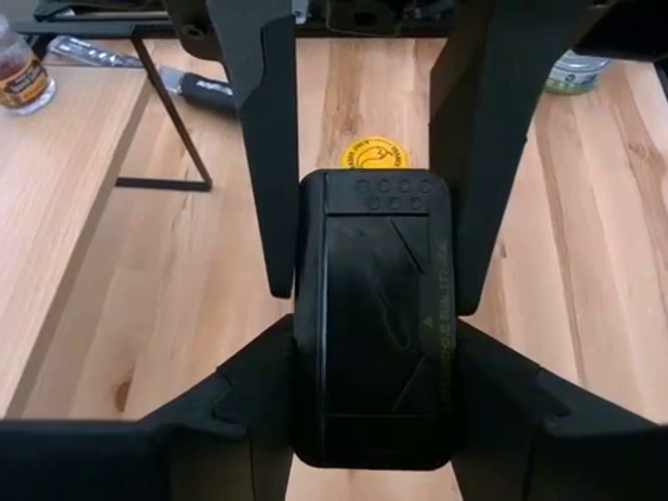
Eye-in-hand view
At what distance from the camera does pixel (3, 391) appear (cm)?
Maybe 21.8 cm.

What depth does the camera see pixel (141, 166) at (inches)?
Around 18.8 in.

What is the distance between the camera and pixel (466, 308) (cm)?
I'd say 8.9 cm.

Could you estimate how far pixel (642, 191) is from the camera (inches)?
I'd estimate 17.1 in.

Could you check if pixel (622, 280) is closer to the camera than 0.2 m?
no

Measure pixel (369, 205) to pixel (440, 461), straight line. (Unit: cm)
4.9 cm

